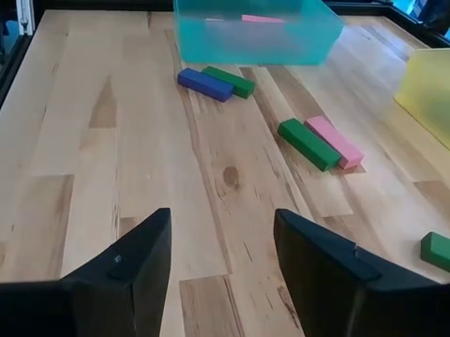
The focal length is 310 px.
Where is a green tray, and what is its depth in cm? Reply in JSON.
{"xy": [257, 42], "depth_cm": 45.4}
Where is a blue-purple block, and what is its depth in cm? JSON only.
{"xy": [203, 83], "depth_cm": 40.1}
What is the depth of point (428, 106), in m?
0.39
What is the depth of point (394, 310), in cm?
5.2
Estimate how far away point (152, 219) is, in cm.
9.5
